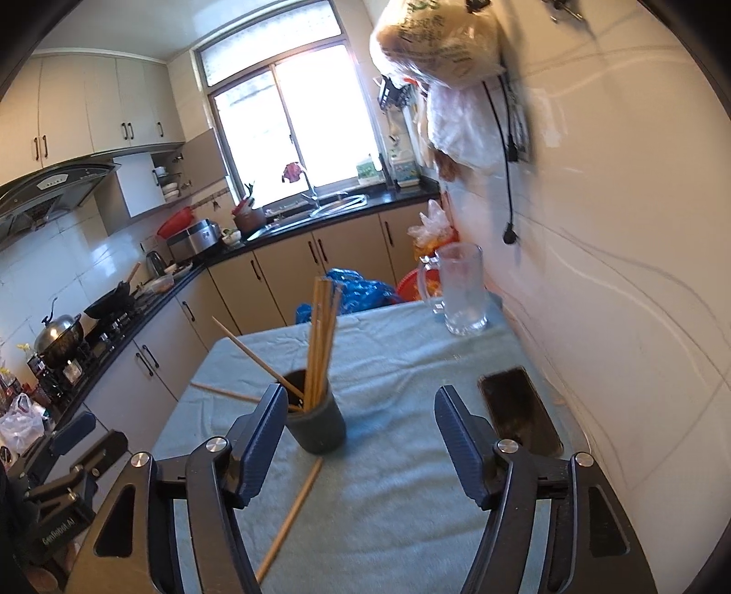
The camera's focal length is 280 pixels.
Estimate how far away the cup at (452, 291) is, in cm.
51.1
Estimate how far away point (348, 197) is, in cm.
172.5
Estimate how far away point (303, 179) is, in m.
1.846
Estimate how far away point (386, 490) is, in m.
0.289
